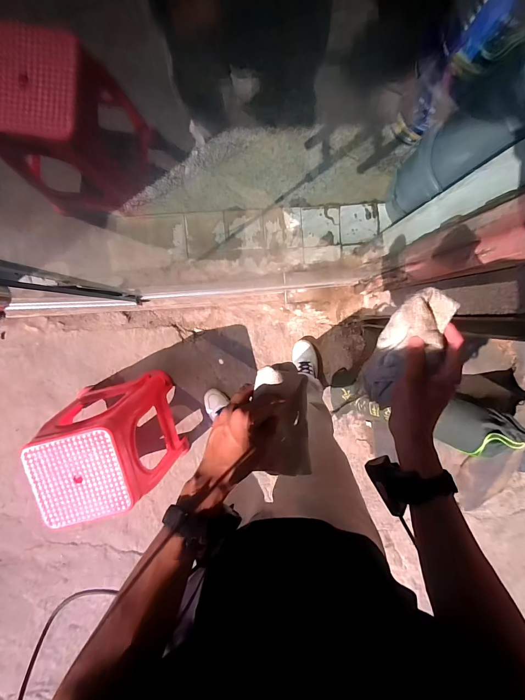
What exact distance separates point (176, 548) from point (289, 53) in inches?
56.23

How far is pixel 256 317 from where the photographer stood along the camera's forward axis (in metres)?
1.256

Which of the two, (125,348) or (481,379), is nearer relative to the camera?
(481,379)

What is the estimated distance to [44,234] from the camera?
1251mm

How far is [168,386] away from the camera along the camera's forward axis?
1234 millimetres

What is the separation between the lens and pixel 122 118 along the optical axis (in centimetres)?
100.3

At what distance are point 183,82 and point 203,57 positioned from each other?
0.098 m

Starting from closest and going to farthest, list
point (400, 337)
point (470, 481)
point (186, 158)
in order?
1. point (400, 337)
2. point (470, 481)
3. point (186, 158)

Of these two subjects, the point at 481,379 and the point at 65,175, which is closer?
the point at 481,379

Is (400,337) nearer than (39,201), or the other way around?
(400,337)

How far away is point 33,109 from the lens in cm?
76.7

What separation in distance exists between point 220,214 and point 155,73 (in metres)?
0.471

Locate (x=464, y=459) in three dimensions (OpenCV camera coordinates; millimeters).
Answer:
(676, 365, 1072)

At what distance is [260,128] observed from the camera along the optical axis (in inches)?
46.54

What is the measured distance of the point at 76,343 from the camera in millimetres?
1208

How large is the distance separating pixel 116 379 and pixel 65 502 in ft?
1.509

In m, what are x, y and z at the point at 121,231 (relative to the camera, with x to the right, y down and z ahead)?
(-0.526, -0.440, 1.191)

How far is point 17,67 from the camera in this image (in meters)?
0.747

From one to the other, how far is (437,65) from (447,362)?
1048mm

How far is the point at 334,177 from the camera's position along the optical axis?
1211mm

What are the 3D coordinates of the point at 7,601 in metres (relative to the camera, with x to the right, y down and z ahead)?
(-1.071, 1.057, 1.345)

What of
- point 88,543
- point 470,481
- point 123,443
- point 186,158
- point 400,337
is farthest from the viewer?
point 88,543

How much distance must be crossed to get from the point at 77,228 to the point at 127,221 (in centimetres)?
29.4
